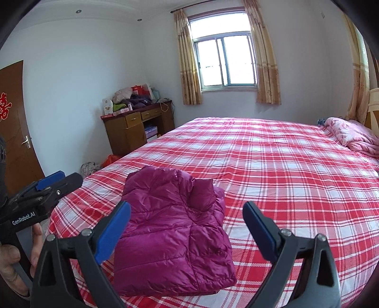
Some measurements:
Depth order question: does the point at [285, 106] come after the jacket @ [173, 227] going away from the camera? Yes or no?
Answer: Yes
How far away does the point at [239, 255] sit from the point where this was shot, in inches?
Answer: Approx. 8.8 in
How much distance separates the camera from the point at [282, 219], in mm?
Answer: Approx. 272 mm
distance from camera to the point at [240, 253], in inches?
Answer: Approx. 9.0 in
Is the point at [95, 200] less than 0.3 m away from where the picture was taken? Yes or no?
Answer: No
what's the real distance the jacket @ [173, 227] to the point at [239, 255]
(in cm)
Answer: Approx. 14.5 cm
